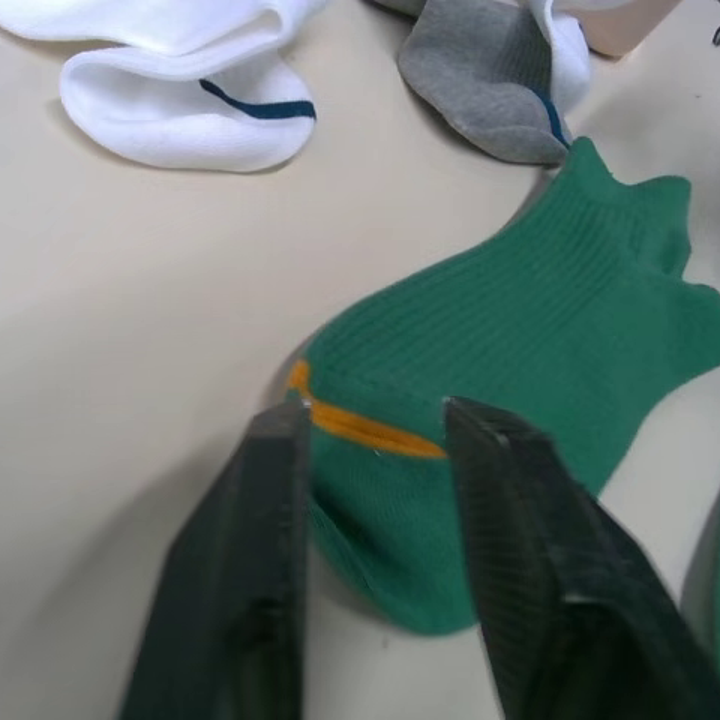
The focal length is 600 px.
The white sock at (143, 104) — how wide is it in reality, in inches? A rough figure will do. 1
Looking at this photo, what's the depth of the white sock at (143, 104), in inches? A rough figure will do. 6
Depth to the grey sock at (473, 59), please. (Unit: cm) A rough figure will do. 24
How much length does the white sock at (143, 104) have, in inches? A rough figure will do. 3
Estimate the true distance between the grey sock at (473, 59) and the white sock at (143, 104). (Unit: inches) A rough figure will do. 6
